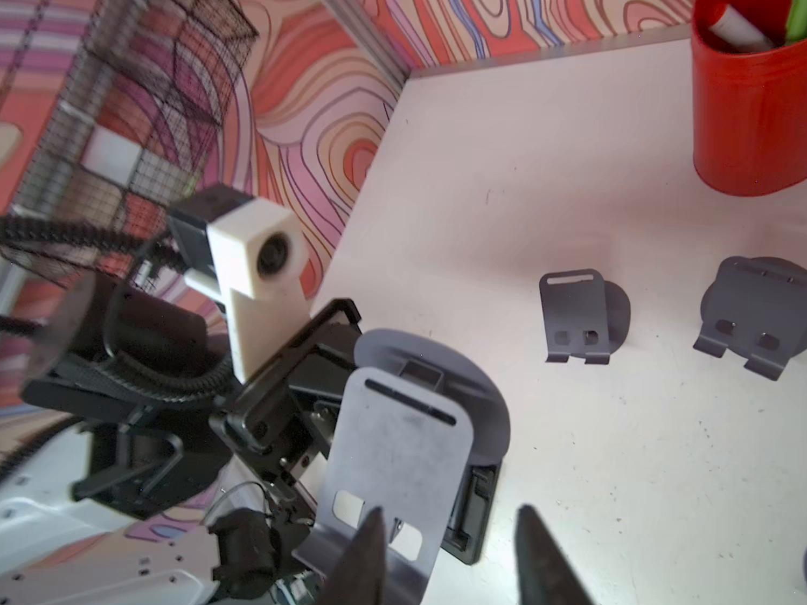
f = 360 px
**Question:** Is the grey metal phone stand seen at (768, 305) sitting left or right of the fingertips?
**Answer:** right

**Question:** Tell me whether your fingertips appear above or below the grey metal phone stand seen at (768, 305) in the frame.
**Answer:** below

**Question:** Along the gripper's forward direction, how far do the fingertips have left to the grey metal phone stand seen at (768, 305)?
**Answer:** approximately 17.7 centimetres

